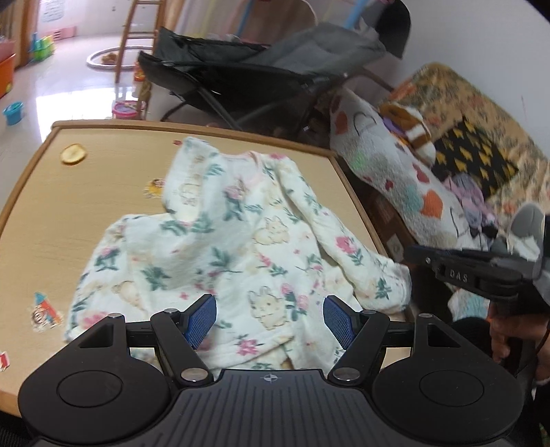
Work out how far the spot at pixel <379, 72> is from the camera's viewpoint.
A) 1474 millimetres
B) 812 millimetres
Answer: A
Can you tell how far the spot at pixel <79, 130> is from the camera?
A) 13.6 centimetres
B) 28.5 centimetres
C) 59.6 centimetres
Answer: B
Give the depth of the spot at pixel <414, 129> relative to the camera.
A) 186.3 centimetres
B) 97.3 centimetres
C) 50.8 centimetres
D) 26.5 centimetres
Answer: B
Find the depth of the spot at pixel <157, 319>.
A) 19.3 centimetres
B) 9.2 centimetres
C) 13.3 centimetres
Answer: B
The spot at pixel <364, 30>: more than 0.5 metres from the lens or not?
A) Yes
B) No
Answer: A
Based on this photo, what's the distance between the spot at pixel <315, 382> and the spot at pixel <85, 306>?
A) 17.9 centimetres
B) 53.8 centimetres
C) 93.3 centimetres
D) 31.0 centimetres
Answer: A
